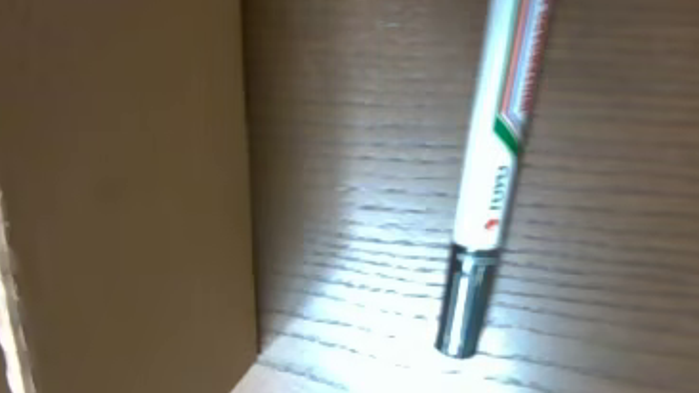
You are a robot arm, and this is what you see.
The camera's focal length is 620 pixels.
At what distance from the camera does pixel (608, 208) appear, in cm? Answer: The camera is 17.9cm from pixel (608, 208).
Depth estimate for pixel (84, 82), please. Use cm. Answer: 13.9cm, roughly.
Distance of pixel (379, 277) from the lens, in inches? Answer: 8.2in.
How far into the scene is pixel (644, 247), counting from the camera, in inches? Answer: Estimated at 7.0in.
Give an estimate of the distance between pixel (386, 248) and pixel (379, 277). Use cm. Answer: Best guess: 1.1cm.
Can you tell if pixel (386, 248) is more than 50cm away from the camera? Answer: No.
